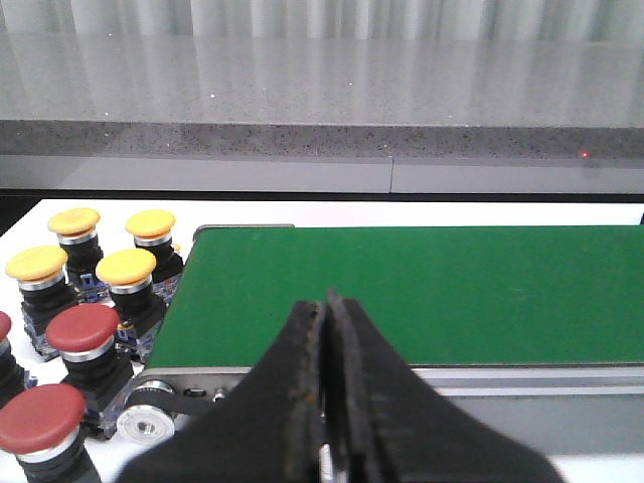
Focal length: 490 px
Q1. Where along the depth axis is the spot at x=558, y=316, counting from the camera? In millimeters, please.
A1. 304 mm

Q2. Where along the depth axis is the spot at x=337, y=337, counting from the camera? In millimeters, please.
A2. 105 mm

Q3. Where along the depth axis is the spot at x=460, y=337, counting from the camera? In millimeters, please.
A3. 286 mm

